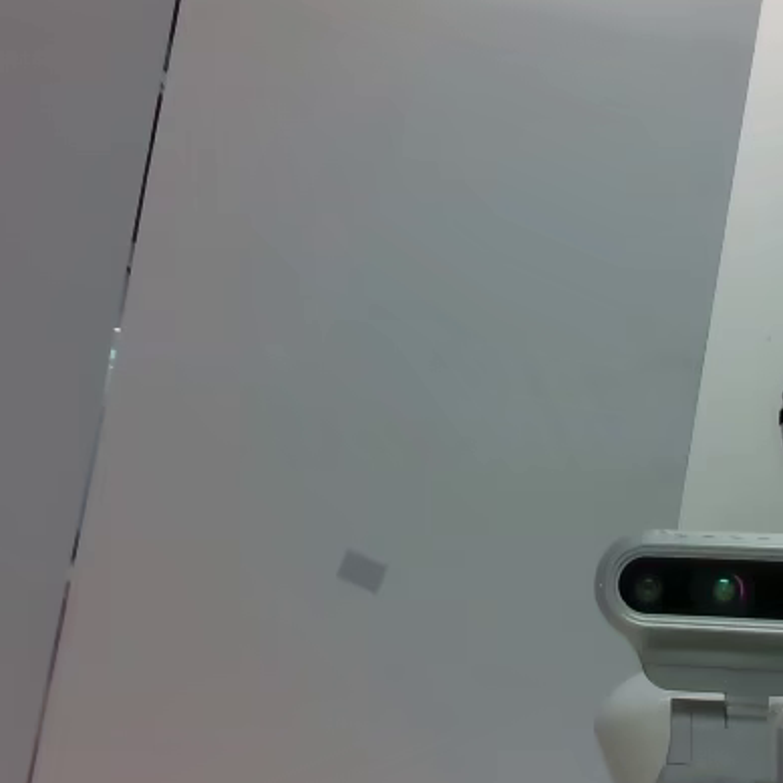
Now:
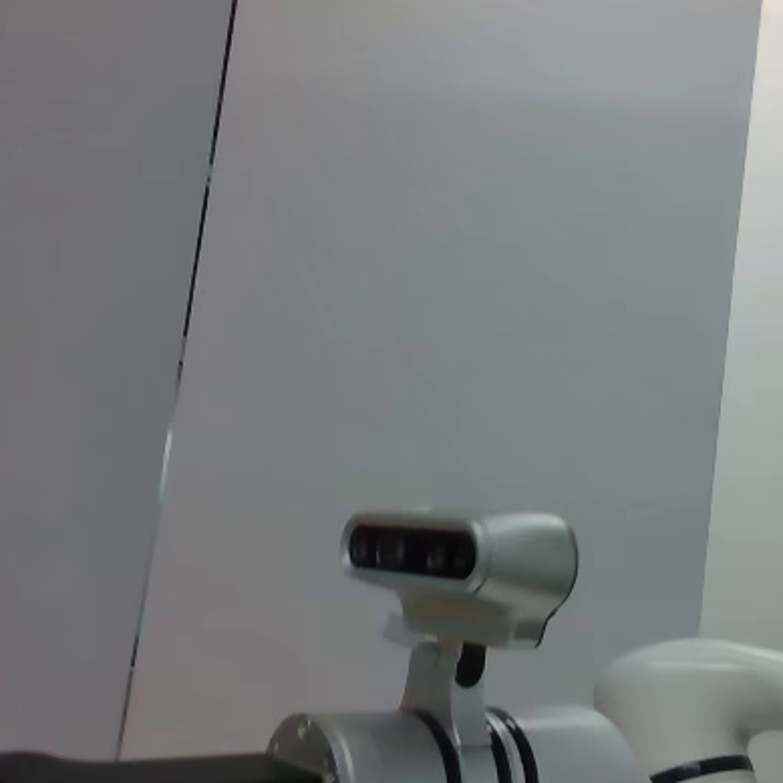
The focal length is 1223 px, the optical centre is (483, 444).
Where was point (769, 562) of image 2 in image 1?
[700, 496]
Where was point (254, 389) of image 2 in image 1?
[207, 320]
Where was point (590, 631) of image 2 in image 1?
[559, 590]
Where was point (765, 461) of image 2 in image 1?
[701, 395]
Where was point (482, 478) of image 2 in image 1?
[450, 425]
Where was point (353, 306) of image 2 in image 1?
[317, 235]
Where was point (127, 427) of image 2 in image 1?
[68, 357]
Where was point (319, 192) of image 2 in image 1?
[282, 107]
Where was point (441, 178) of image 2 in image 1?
[417, 99]
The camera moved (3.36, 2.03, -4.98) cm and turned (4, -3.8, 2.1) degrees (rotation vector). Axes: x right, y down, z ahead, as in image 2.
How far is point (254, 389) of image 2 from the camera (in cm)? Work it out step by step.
In image 1: (207, 320)
Lens distortion: small
Corrected for the turn = (207, 320) rotated by (-4, 3.8, -2.1) degrees = (289, 415)
Shift in x = 289 - 254 = 35 px
Pixels from centre = 289 - 483 = -194 px
Depth = (focal length * move right - pixels from centre * move ahead) / shift = (1223 * 3.36 - (-194) * (-4.98)) / 35 = (4109.28 - 966.12) / 35 = 3143.16 / 35 = 89.8 cm
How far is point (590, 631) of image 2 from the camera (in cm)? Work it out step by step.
In image 1: (559, 590)
Lens distortion: small
Corrected for the turn = (559, 590) rotated by (-4, 3.8, -2.1) degrees = (649, 674)
Shift in x = 649 - 590 = 59 px
Pixels from centre = 649 - 483 = 166 px
Depth = (focal length * move right - pixels from centre * move ahead) / shift = (1223 * 3.36 - 166 * (-4.98)) / 59 = (4109.28 - (-826.68)) / 59 = 4935.96 / 59 = 83.7 cm
